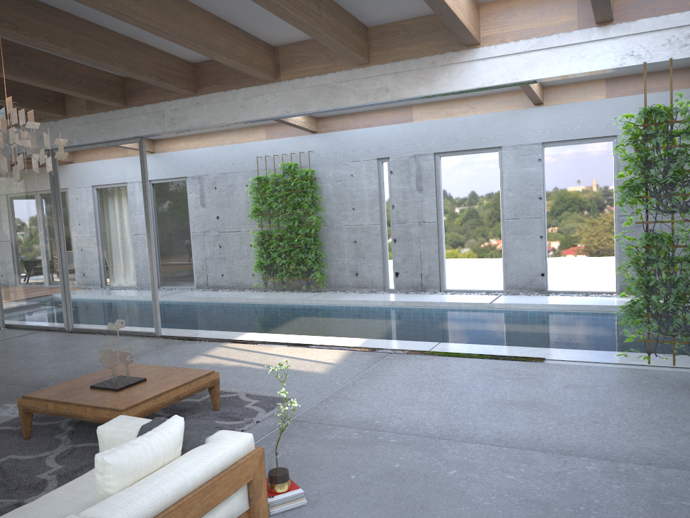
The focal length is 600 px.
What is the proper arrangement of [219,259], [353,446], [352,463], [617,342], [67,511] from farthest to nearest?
[219,259] > [617,342] > [353,446] > [352,463] > [67,511]

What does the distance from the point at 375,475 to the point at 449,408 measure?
1.29 meters

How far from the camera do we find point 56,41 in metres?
5.63

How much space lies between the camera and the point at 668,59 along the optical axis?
16.8 feet

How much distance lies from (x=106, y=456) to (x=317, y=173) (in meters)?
9.45

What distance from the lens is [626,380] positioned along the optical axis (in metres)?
5.20

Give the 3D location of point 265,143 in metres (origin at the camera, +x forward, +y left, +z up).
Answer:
(12.07, 1.61, 2.33)

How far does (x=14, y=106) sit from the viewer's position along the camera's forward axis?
7.78 meters

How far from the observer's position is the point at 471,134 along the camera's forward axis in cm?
1020

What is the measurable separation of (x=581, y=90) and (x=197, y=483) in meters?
8.87

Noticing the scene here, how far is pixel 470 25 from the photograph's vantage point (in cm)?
547

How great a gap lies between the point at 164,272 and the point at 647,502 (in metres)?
12.1

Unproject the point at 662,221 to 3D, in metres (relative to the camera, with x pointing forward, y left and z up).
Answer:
(5.26, -2.80, 0.33)

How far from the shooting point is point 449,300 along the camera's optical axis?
9.82 metres

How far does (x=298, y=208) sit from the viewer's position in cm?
1168

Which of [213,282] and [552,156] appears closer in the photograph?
[552,156]

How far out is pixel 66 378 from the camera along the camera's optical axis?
20.9 feet

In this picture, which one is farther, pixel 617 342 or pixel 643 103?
pixel 643 103

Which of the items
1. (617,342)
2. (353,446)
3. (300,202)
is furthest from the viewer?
(300,202)

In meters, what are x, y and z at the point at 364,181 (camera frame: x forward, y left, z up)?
(11.18, -0.36, 1.44)

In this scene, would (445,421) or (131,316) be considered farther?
(131,316)

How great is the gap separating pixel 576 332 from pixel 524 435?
3.61m

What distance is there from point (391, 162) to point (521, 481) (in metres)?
8.02
